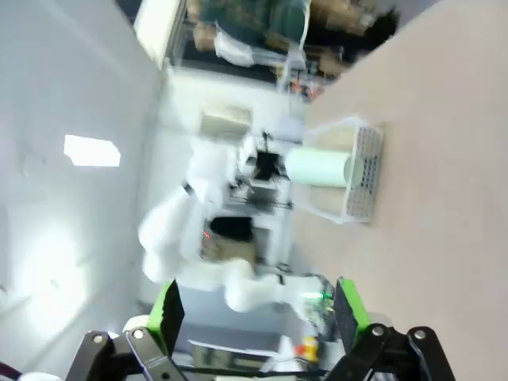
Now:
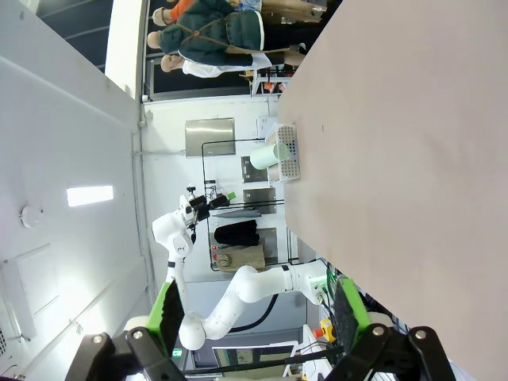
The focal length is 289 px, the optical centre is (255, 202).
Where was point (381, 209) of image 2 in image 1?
[411, 246]
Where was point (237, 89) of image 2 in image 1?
[264, 81]
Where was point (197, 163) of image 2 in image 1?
[208, 149]
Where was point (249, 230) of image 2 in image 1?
[246, 226]
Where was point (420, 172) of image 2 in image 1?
[467, 220]
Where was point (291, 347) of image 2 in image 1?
[267, 357]
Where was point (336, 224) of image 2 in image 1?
[351, 247]
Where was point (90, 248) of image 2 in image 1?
[84, 211]
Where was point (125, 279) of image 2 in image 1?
[112, 249]
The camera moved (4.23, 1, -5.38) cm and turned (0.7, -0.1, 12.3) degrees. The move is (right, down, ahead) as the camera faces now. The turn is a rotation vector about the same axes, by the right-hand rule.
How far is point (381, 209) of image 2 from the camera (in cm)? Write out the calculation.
Same point in image 1: (411, 246)
Lens distortion: too large to triangulate
Depth by eye ≈ 46.1 cm
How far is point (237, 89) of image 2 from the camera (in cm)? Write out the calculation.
Same point in image 1: (264, 81)
Lens distortion: too large to triangulate
Depth by eye ≈ 417.2 cm
